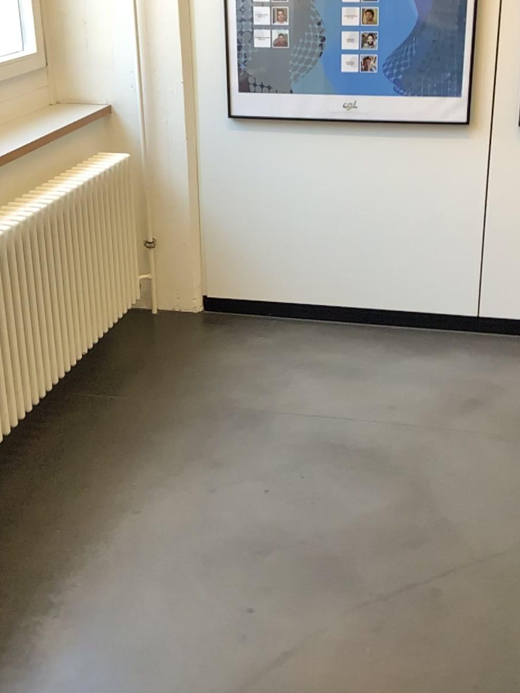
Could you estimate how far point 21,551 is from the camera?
2.52 m

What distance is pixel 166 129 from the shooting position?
364cm

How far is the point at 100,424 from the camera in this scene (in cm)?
311

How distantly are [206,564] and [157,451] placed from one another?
1.91 feet

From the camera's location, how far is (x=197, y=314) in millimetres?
3911

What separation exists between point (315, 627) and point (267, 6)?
2.19 metres

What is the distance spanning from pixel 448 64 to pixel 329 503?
5.39 ft

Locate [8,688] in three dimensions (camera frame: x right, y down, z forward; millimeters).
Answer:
(-538, 728, 2094)

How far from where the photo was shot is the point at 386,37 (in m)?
3.29

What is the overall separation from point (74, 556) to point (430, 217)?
1.87m

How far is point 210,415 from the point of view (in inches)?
125

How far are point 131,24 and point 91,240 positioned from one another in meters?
0.87

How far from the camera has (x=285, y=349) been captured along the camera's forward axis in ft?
11.9

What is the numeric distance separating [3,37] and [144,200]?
84 cm

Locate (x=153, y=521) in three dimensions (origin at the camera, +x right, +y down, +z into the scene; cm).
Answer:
(-29, 48, 264)

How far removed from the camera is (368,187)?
3560mm

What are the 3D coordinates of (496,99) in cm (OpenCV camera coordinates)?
(86, -89, 331)

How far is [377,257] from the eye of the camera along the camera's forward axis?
3.68 metres
